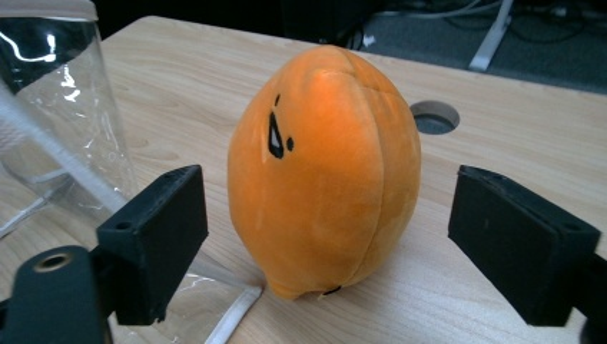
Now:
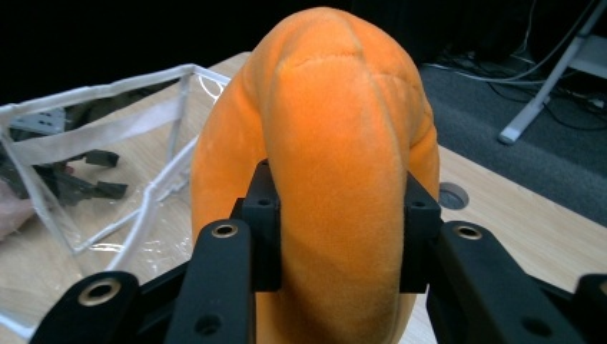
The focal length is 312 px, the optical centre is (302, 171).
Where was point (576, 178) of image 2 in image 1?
hidden
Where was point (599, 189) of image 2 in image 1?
hidden
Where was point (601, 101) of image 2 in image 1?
[564, 8]
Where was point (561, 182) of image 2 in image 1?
hidden
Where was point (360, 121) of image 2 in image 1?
moved
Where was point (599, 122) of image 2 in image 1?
[565, 31]
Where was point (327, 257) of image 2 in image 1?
moved
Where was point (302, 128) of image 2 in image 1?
moved
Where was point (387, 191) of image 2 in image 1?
moved
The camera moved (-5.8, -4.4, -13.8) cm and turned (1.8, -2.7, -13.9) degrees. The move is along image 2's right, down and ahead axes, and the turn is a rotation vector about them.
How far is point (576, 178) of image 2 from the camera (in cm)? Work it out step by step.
Same point in image 1: hidden, so can't triangulate
Depth ≈ 127.1 cm
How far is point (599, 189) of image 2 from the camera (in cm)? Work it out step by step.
Same point in image 1: hidden, so can't triangulate
Depth ≈ 123.6 cm
